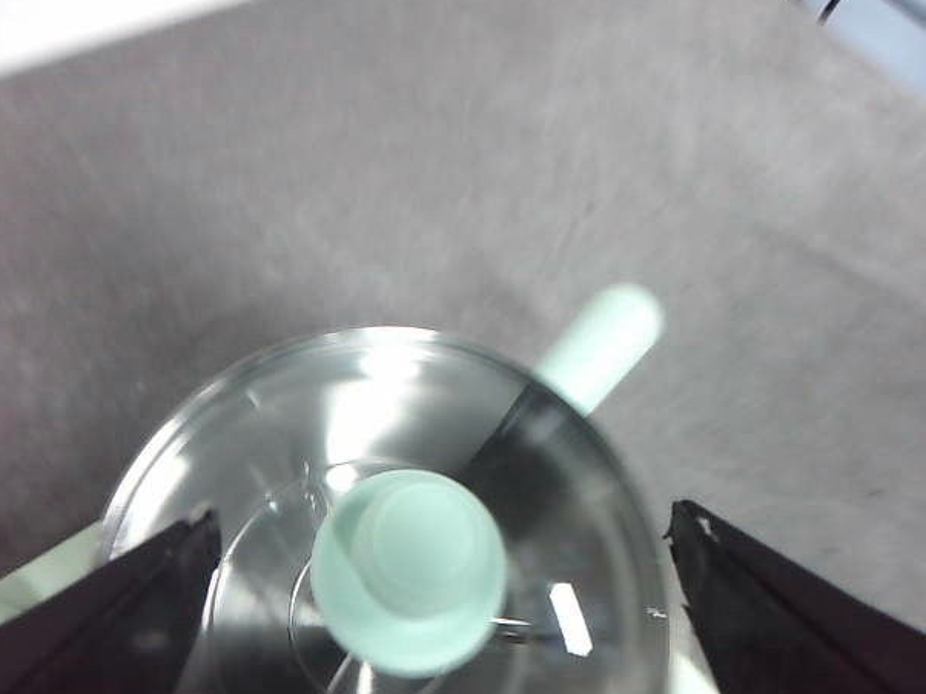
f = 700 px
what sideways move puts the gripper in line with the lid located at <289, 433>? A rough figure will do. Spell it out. left by two inches
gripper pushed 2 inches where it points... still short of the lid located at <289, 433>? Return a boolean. true
